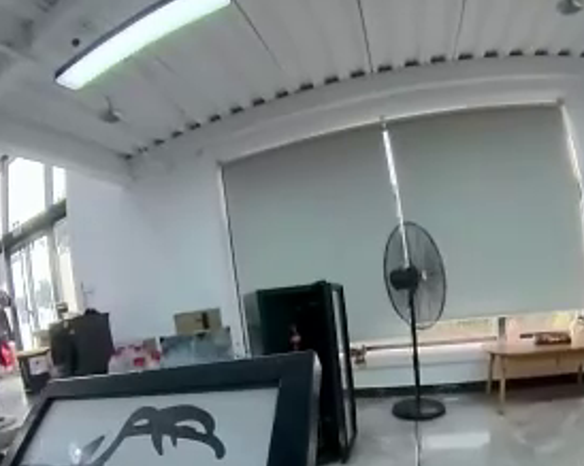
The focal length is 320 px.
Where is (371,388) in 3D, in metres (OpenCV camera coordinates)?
(0.731, 1.339, 2.571)

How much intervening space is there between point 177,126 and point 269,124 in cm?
95.4

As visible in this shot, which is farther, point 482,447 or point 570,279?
point 570,279

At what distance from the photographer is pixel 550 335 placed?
2059mm

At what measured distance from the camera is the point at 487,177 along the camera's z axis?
274.8cm

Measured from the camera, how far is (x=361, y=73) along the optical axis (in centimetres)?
290.9

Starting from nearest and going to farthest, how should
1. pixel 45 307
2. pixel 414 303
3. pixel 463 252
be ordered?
pixel 414 303 < pixel 463 252 < pixel 45 307

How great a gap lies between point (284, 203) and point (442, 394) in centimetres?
232.5

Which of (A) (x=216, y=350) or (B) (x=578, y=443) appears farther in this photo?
(A) (x=216, y=350)

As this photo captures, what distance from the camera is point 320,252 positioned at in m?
3.136

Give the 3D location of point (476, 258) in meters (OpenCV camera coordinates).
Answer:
(1.617, 0.149, 2.669)

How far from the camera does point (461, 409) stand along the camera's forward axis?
1964 mm

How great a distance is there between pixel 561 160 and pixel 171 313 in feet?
13.714

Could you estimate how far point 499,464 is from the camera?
1177 millimetres

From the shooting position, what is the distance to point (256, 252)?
10.988 ft

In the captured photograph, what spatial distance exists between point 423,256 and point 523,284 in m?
1.117

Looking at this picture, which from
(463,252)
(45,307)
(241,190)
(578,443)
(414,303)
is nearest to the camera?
(578,443)

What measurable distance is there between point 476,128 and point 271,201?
204.6cm

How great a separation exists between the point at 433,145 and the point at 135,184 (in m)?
3.236

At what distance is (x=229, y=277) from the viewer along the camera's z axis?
3305 mm

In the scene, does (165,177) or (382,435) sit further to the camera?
(165,177)

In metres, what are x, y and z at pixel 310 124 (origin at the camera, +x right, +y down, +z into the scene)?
(0.175, -1.066, 3.267)

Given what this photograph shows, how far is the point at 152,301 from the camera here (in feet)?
11.428
